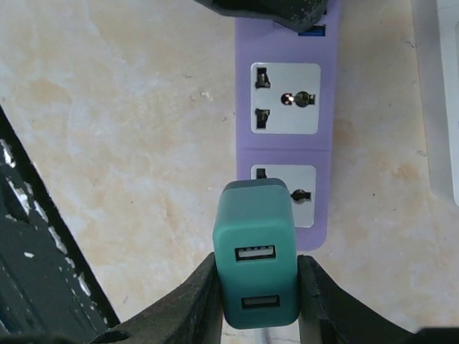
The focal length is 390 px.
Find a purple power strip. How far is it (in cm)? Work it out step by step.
Location: (268, 43)
Edge pixels: (237, 116), (332, 120)
Span in the image = sqrt((332 - 237)^2 + (120 - 116)^2) = 95 px
Actual span: about 4.7 cm
Depth = focal length * actual span / span in the image = 390 * 4.7 / 95 = 19.3 cm
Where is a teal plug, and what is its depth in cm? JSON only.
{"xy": [254, 230], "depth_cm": 11.5}
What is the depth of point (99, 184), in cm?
23.3
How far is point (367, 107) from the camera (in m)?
0.219
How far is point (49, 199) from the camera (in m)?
0.235
